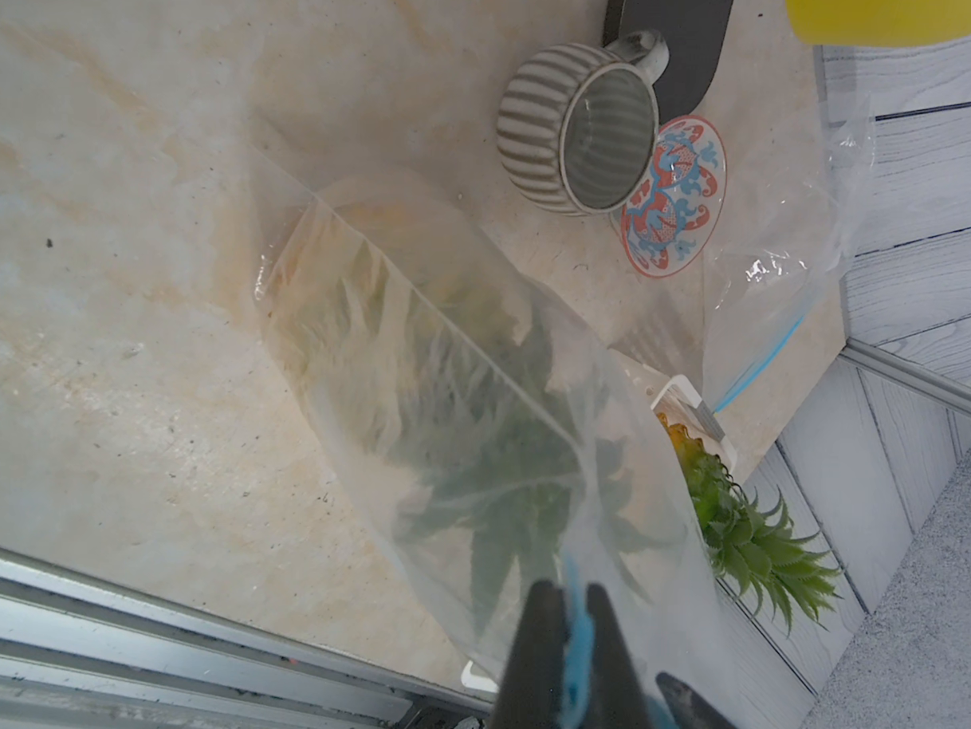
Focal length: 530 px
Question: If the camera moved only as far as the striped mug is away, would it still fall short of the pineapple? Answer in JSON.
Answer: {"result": "yes"}

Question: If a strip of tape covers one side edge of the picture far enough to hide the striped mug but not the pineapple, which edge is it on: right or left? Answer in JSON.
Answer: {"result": "left"}

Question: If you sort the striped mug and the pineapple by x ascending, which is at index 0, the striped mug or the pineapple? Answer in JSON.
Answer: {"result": "the striped mug"}

